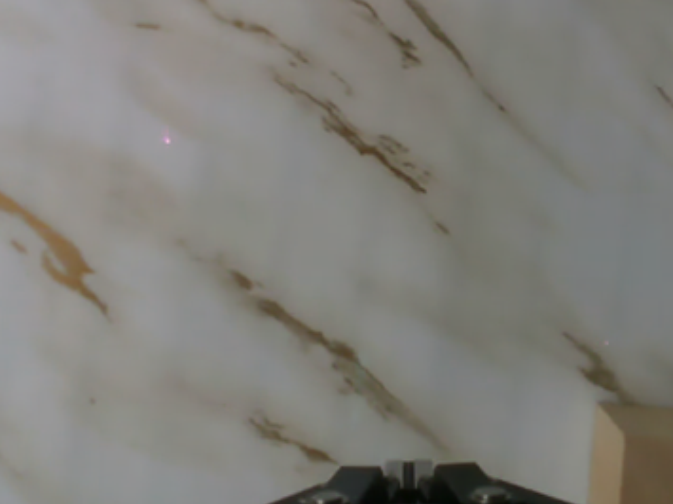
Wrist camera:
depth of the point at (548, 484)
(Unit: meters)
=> It's roughly 0.392 meters from the lens.
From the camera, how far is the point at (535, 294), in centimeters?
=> It's about 38.9 centimeters away.
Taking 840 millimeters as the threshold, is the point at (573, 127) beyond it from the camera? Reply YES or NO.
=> NO
